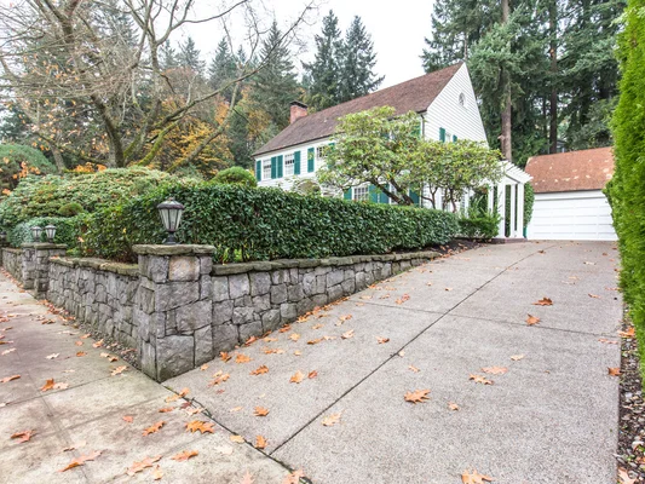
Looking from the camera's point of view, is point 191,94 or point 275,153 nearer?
point 191,94

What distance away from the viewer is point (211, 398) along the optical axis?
269cm

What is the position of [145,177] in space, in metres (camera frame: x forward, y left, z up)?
(8.92, 4.91, 1.80)

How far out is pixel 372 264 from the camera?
18.9 feet

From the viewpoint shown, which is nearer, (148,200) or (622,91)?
(622,91)

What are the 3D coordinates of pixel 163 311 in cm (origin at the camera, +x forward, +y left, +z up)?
(300, 148, -65)

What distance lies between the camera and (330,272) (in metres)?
4.93

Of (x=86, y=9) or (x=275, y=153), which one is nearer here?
(x=86, y=9)

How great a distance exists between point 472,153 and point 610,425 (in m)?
8.21

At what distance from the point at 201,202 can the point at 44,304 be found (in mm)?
5402

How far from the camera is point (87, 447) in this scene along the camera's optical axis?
2.08m

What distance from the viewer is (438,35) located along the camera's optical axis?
69.1 feet

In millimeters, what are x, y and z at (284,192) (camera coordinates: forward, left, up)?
(4407, 514, 664)

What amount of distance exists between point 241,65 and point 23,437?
14718 millimetres

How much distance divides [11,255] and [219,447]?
41.5 feet

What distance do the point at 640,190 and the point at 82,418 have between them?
4274 mm

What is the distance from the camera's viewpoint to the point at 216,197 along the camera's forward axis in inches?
143

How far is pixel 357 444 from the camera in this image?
202 centimetres

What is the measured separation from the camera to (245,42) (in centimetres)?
1289

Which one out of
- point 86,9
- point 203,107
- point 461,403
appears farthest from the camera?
point 203,107

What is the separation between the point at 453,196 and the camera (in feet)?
34.6

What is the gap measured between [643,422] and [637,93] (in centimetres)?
211

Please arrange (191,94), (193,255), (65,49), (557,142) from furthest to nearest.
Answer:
(557,142) → (191,94) → (65,49) → (193,255)
